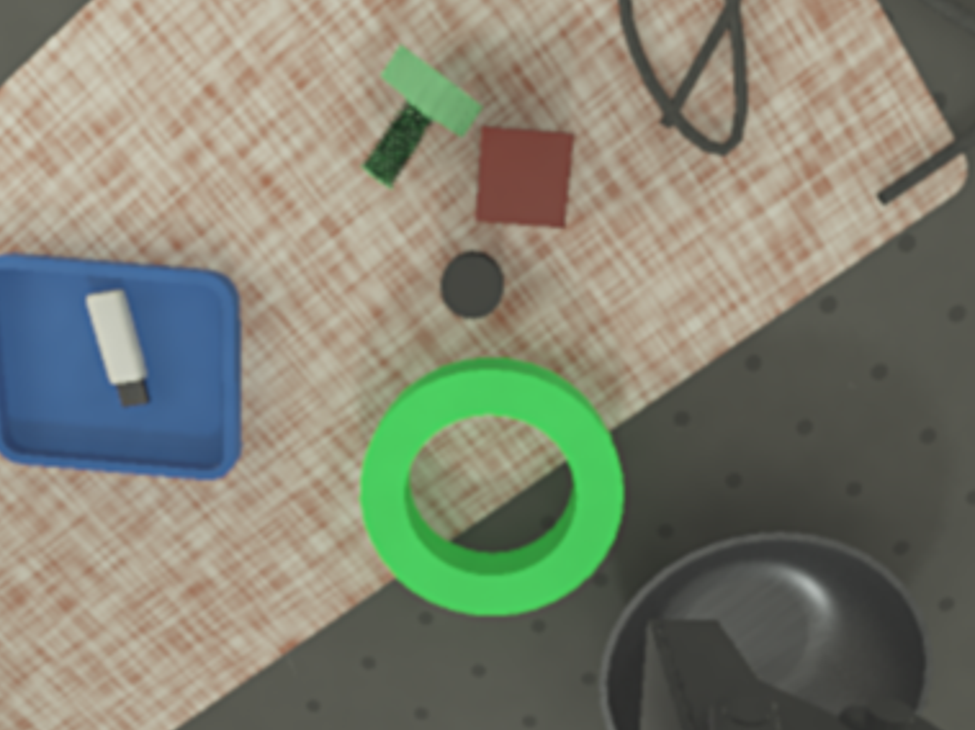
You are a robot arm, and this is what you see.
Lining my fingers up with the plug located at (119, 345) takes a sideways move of 13 cm left.
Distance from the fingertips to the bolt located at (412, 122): 29 cm.
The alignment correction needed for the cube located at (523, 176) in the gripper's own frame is 4 cm right and 5 cm up.
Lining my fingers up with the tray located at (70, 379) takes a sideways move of 16 cm left.
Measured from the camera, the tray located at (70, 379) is 43 cm away.
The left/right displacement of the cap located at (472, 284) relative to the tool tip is 2 cm right.
